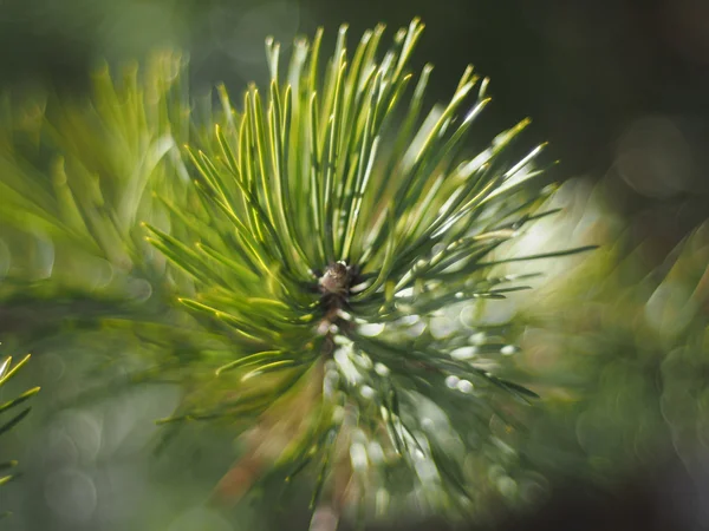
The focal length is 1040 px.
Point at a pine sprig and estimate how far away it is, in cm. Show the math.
Position in the image: (352, 254)
Edge pixels: (342, 31), (363, 498)
Apparent size = sqrt((363 - 342)^2 + (498 - 31)^2) = 467 px
True size: about 8.0 cm
Depth = focal length * true size / apparent size = 1040 * 8.0 / 467 = 17.8 cm
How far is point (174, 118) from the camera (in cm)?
20.4
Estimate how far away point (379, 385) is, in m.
0.177
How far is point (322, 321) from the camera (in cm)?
18.5
